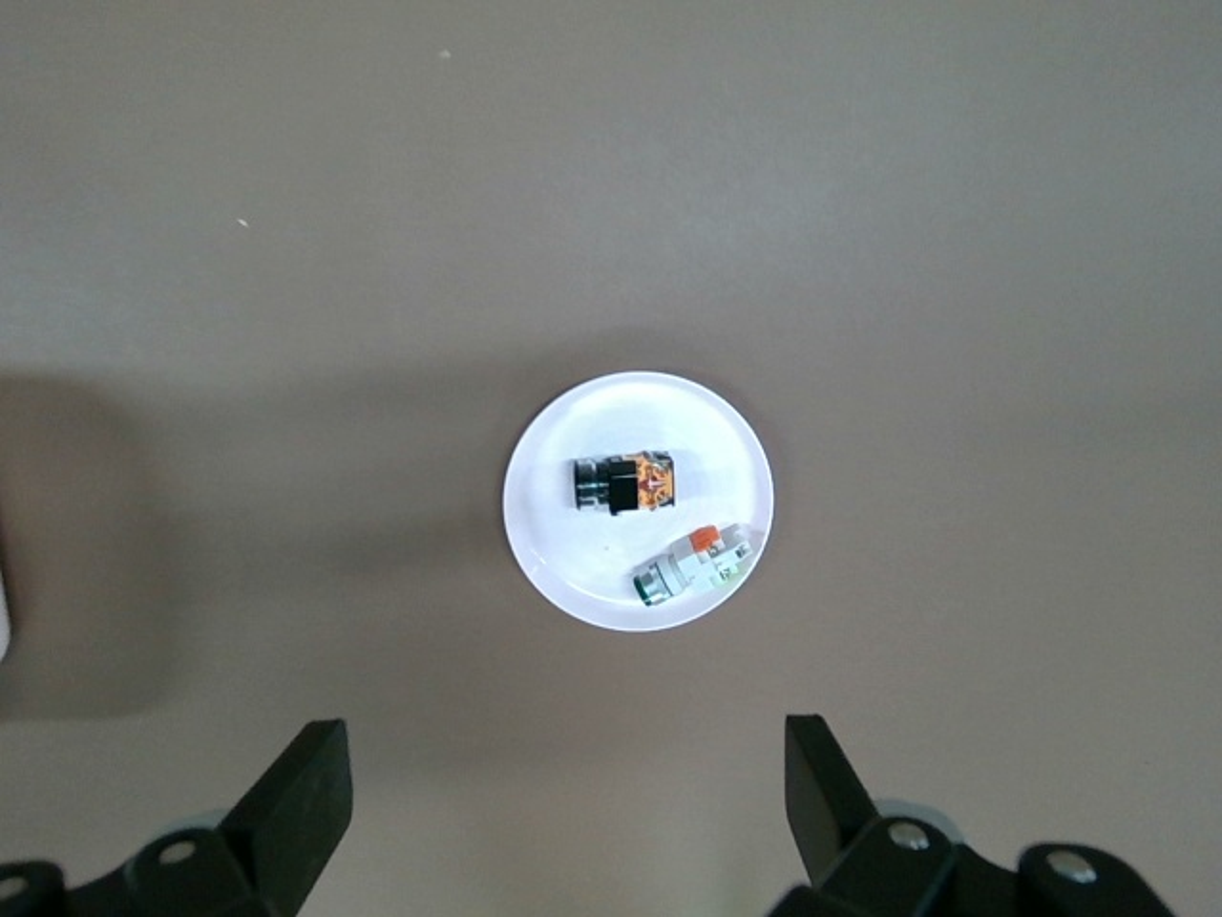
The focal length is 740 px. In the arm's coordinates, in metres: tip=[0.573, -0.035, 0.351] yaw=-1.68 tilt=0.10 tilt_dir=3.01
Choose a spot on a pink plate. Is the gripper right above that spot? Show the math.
Pink plate: pixel (543, 556)
Going straight down, the gripper lands at: (595, 436)
Gap right in the image ≈ -0.038 m
Gap up in the image ≈ -0.085 m
Image right, in the arm's axes = (cos(yaw), sin(yaw)) = (cos(-1.68), sin(-1.68)) = (-0.109, -0.994)
Image up, in the arm's axes = (-sin(yaw), cos(yaw)) = (0.994, -0.109)
Move = gap right * image right + gap up * image up = -0.038 * (-0.109, -0.994) + (-0.085) * (0.994, -0.109) = (-0.080, 0.047) m
New position = tip + move = (0.573, -0.035) + (-0.080, 0.047) = (0.493, 0.012) m
Distance to move = sqrt((-0.080)^2 + 0.047^2) = 0.093 m
Lined up (within 0.02 m)? 0.093 >= 0.02, so no
